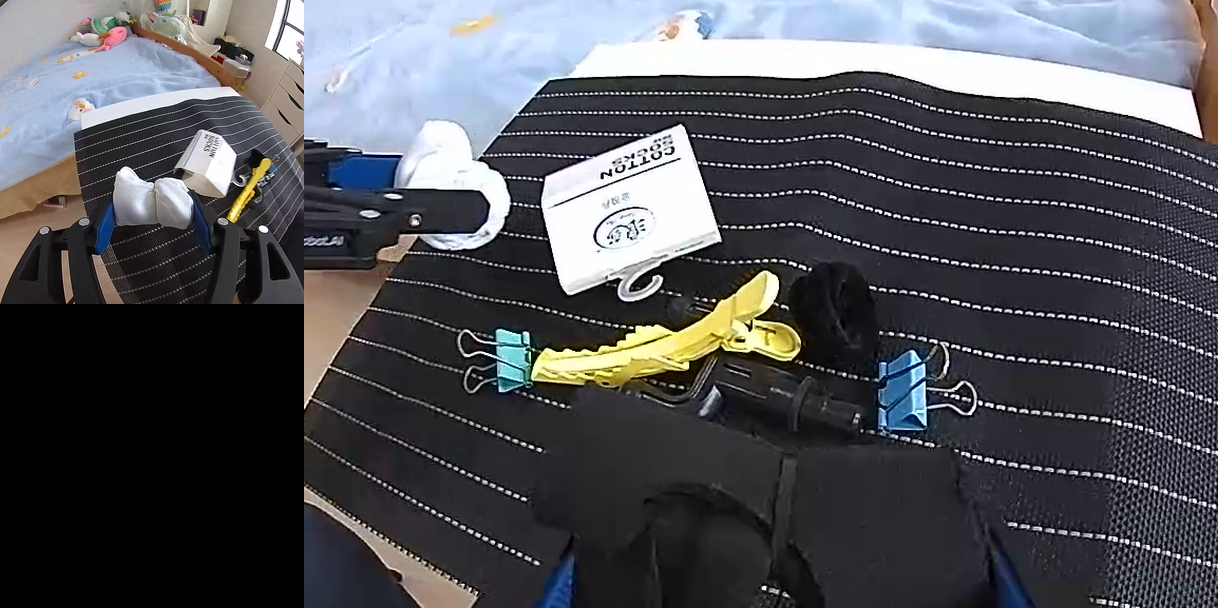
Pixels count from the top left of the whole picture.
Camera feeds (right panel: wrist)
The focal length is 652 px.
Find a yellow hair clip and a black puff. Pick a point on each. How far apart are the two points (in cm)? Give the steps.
Yellow hair clip: pixel (662, 347), depth ≈ 23.0 cm
Black puff: pixel (834, 311), depth ≈ 21.5 cm
Difference in the image plane ≈ 6.1 cm
Depth difference = 23.0 - 21.5 = 1.5 cm
Distance = √(difference in the image plane² + depth difference²) = √(6.1² + 1.5²) = 6.3 cm
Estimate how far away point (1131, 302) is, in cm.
22.3
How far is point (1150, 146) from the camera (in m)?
0.268
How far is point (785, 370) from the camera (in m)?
0.231
